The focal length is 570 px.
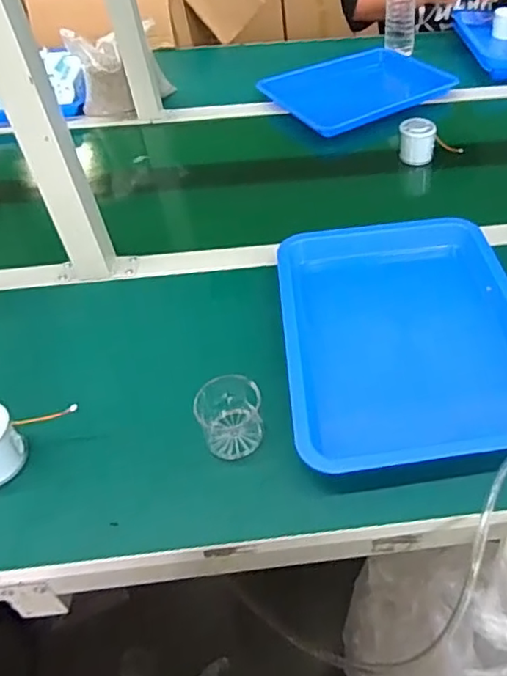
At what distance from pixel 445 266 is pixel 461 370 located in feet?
0.499

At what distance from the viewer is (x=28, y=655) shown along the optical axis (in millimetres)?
1174

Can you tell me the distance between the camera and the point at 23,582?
552 mm

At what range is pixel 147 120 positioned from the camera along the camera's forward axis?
105.0 cm

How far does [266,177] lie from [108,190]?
318 mm

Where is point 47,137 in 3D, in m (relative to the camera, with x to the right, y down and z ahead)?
(-0.211, -0.213, 0.608)

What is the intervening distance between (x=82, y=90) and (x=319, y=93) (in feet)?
1.488

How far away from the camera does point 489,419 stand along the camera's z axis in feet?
1.813

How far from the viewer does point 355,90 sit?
1076mm

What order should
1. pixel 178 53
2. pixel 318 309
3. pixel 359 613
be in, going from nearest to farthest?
1. pixel 318 309
2. pixel 359 613
3. pixel 178 53

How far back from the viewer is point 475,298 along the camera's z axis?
646mm

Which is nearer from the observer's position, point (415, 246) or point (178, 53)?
point (415, 246)

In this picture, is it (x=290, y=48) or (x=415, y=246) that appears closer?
(x=415, y=246)

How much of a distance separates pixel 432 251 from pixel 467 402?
0.716 ft

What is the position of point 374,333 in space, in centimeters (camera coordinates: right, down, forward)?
(14.3, -0.9, 66.0)

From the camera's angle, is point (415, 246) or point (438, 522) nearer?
point (438, 522)

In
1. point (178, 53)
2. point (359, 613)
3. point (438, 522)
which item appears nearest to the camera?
point (438, 522)

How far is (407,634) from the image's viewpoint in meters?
0.819

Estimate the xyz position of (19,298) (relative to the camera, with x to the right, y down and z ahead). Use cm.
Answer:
(-28.3, -5.8, 76.4)

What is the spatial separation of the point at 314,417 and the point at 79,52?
0.787 meters

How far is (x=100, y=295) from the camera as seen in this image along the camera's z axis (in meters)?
0.754

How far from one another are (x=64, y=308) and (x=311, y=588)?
625mm

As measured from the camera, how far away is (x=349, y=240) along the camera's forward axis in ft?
2.355
